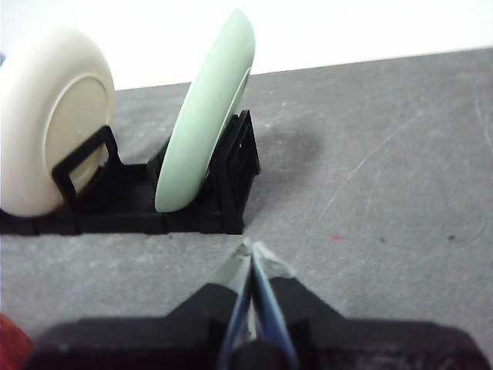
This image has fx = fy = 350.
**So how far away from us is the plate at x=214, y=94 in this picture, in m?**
Around 0.245 m.

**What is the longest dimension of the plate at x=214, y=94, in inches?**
It's 6.9 in long.

